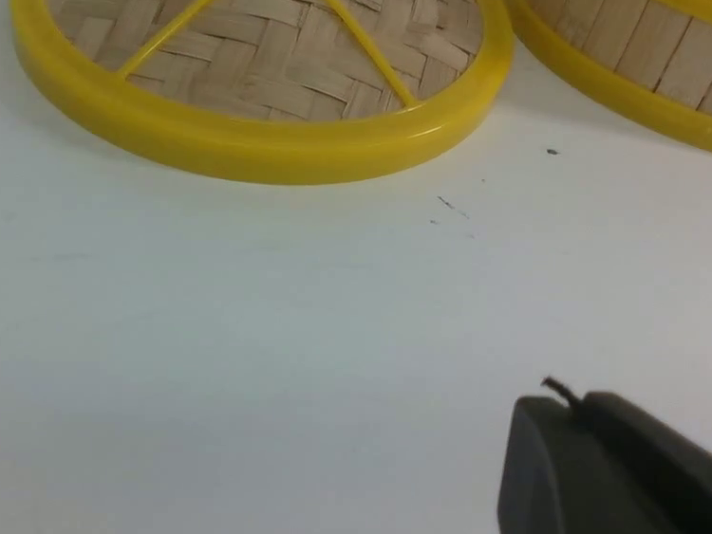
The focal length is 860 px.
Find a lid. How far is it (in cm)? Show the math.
Position in the image: (264, 38)
Edges: (15, 37), (514, 37)
Size in the image = 514 - 15 = 499 px
Real size ≈ 20.3 cm
Distance = focal length × real size / size in the image = 860 × 20.3 / 499 = 35.0 cm
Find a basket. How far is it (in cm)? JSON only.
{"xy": [674, 48], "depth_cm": 33.5}
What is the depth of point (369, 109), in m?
0.31
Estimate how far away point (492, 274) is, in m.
0.28
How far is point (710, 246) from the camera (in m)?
0.30
